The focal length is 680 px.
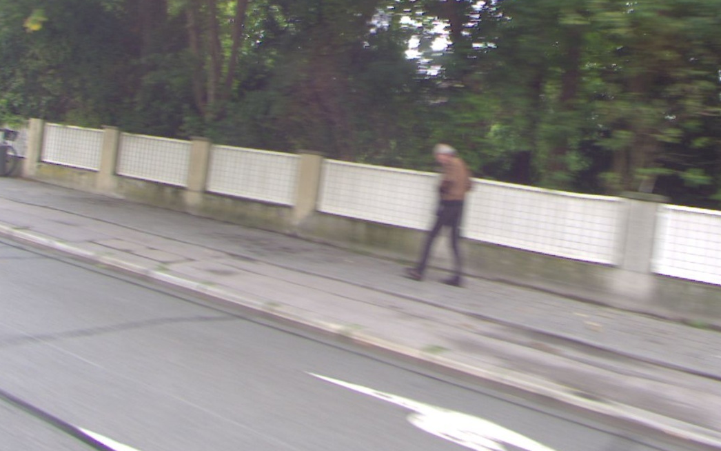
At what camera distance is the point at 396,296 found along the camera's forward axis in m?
8.47

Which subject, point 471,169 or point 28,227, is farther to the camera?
point 28,227

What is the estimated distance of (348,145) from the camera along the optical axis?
40.6 feet

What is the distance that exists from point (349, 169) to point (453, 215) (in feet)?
10.4

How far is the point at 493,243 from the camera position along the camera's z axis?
10.4m

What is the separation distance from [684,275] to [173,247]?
709 centimetres

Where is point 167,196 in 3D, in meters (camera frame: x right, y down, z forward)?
(-3.98, -0.59, 14.13)

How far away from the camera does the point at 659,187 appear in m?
10.9

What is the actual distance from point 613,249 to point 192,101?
8996 millimetres

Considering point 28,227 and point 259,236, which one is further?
point 259,236

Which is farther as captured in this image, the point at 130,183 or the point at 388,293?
the point at 130,183

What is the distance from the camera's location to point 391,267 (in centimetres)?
1023

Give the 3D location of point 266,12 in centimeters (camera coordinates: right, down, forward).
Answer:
(-243, -528, 1730)

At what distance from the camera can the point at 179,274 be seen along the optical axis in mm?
8376

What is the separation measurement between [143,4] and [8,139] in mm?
5337

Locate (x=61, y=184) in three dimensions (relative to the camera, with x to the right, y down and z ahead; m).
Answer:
(-6.97, -0.94, 16.05)

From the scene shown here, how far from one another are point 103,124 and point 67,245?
6.78 m

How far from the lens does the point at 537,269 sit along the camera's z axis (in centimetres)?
982

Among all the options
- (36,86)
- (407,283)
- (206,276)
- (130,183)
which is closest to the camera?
(206,276)

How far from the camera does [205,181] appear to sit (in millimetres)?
13567

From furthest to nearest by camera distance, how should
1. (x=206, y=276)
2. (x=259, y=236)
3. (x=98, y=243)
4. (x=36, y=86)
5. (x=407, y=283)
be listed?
(x=36, y=86)
(x=259, y=236)
(x=98, y=243)
(x=407, y=283)
(x=206, y=276)

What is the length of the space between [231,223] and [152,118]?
10.6 feet

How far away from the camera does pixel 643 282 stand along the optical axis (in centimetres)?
903
